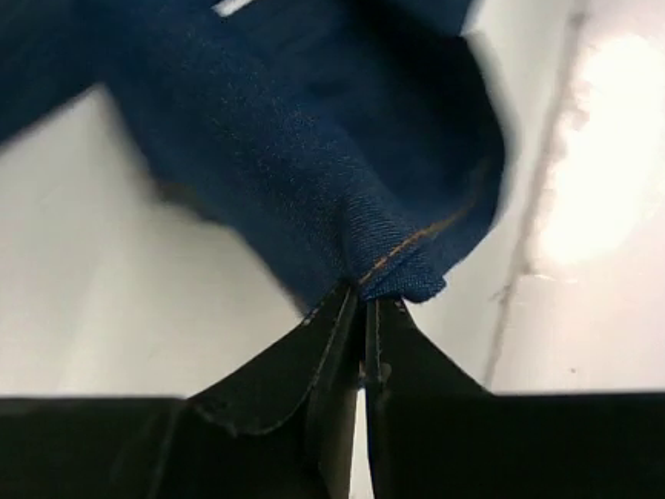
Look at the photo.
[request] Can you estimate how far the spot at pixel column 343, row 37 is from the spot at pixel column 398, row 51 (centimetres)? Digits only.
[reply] 3.1
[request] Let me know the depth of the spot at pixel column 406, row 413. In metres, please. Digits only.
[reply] 0.034
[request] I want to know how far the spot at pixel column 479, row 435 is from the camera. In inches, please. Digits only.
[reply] 1.3
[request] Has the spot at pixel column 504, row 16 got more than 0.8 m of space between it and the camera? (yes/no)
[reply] no
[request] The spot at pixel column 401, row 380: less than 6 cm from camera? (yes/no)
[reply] no
